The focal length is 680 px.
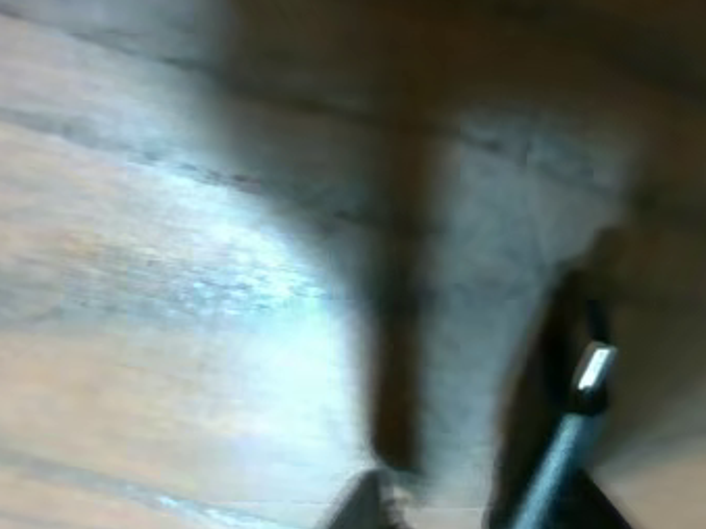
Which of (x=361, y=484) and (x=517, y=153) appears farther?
(x=361, y=484)

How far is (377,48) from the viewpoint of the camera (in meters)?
0.052

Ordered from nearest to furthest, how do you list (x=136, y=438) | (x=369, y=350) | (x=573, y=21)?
(x=573, y=21), (x=369, y=350), (x=136, y=438)

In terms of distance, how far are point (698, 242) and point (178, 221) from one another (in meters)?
0.050

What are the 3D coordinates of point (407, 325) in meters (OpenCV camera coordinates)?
(0.006, 0.007, 0.075)

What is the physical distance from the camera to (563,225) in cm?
6.2

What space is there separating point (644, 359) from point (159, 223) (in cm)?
5.4

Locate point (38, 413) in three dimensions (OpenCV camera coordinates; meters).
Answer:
(-0.042, 0.020, 0.098)

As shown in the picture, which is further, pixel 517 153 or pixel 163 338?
pixel 163 338

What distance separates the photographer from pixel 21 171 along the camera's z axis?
6.7cm

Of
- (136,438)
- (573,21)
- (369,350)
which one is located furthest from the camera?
(136,438)

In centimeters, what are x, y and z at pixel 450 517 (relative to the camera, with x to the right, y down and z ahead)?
(1.6, 4.1, 10.7)

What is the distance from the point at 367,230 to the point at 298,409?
3.4 cm

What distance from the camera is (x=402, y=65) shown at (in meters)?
0.053

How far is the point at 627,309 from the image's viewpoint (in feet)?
0.224

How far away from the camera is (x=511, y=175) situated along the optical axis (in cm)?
5.9

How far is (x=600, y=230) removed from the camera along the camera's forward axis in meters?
0.061

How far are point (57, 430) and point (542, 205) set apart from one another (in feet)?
0.252

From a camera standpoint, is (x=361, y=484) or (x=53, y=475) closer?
(x=361, y=484)

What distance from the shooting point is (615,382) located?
7.7cm

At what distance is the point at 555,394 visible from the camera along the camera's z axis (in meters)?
0.080

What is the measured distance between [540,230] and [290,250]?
0.025 m
